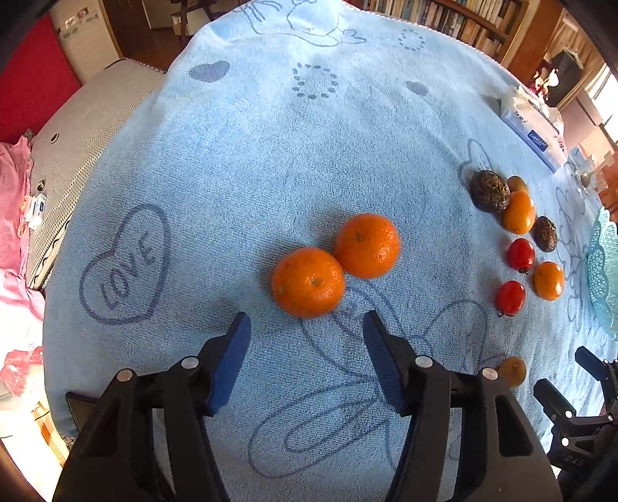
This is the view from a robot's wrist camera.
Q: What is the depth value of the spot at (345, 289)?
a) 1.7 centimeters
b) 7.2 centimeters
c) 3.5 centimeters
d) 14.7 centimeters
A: d
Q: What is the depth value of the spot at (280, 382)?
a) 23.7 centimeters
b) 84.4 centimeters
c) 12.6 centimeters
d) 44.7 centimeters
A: c
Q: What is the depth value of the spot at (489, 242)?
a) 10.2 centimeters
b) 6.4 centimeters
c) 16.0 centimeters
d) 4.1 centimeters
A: c
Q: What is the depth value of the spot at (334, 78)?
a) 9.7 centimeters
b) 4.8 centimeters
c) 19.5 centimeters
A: c
